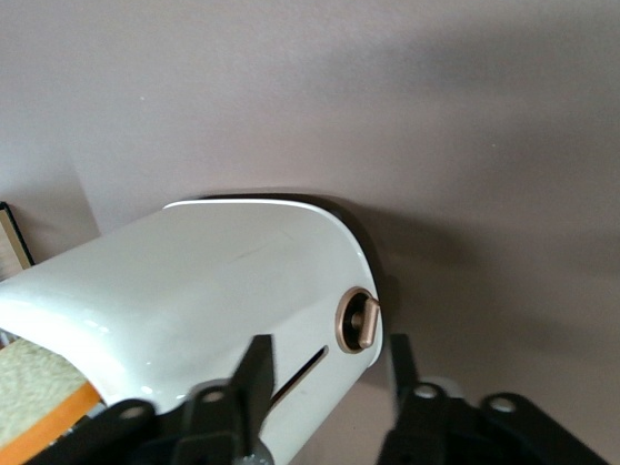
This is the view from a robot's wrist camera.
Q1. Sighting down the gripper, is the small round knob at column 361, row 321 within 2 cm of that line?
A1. no

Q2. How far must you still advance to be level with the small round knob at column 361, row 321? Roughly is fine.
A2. Still 4 in.

